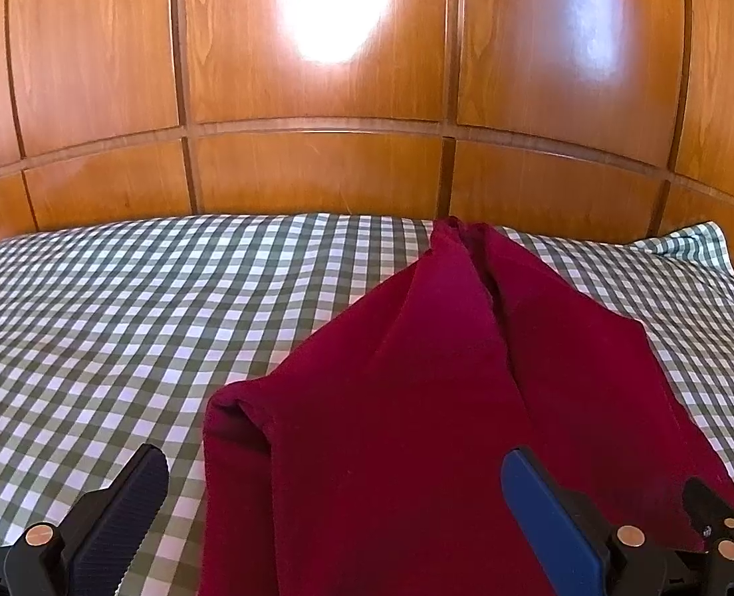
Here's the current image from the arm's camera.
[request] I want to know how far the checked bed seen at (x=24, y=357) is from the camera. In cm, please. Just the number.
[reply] 30.5
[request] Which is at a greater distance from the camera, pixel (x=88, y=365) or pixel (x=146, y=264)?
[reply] pixel (x=146, y=264)
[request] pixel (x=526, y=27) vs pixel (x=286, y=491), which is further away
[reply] pixel (x=526, y=27)
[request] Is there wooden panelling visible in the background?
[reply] Yes, there is.
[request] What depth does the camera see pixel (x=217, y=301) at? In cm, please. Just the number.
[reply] 40.6
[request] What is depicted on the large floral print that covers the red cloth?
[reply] The red cloth has no floral print; it is plain.
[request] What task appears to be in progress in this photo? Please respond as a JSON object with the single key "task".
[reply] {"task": "handling or folding a piece of cloth"}
